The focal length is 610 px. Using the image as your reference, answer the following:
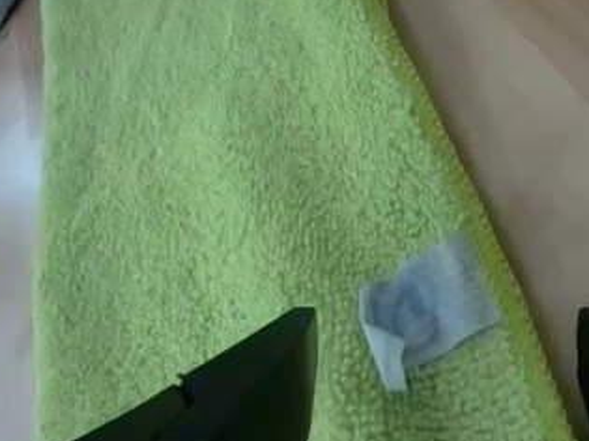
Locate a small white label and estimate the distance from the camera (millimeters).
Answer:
(423, 305), 118 millimeters

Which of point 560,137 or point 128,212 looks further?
point 128,212

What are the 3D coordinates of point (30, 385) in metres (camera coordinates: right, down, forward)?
(-0.083, 0.053, 0.209)

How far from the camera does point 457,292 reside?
0.114m

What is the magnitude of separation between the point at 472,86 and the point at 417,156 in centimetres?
2.0

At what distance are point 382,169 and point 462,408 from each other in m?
0.055

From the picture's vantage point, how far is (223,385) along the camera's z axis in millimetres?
77

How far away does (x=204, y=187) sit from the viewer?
175 mm

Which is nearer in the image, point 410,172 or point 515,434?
point 515,434

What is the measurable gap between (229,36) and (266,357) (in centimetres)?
12.8

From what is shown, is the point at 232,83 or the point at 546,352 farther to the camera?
the point at 232,83

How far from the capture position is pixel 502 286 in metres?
0.110

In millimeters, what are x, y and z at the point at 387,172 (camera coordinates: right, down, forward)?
(21, -11, 134)

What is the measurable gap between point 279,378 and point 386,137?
0.070 m

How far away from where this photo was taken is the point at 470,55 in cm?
13.2

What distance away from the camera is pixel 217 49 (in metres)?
0.190

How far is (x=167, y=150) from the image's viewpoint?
191 mm

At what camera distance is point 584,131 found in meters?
0.110
